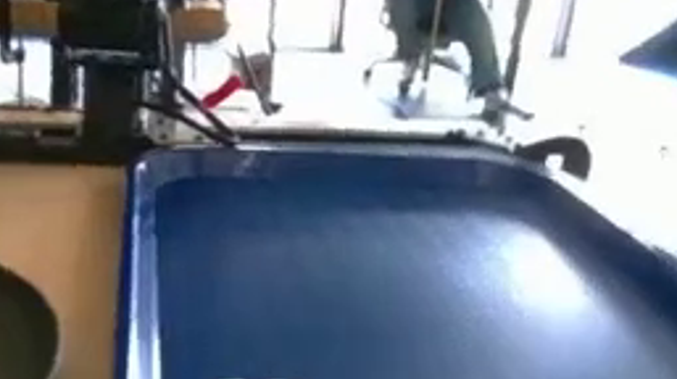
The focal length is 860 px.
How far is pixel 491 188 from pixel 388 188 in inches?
3.57

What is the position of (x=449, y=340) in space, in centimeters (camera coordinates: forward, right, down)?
(49.7, 6.1, 8.6)

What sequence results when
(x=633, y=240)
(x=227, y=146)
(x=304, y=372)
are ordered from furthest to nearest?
(x=227, y=146) → (x=633, y=240) → (x=304, y=372)

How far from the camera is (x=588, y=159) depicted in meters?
0.844

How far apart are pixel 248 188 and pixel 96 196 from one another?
5.07 inches

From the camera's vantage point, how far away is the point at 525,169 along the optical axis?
777mm

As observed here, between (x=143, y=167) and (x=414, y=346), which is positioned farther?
(x=143, y=167)

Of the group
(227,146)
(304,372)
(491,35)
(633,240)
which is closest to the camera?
(304,372)

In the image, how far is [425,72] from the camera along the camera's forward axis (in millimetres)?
5429

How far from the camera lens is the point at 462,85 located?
555.0cm

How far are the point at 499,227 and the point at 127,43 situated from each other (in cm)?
33.2

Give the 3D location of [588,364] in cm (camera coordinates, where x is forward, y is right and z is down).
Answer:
(48.9, 13.4, 9.7)

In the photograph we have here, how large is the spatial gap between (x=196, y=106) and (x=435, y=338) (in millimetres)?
366

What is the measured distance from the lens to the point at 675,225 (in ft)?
11.834

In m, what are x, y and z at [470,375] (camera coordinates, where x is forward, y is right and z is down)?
(0.460, 0.068, 0.098)

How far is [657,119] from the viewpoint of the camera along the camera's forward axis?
5.151 m

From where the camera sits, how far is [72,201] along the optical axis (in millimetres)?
639

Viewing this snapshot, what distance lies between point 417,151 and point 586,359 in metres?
0.332

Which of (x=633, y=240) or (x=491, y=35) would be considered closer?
(x=633, y=240)

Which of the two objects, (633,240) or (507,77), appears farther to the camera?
(507,77)

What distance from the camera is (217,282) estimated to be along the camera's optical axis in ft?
1.756

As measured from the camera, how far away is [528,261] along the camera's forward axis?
0.625 metres

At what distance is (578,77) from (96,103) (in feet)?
17.096
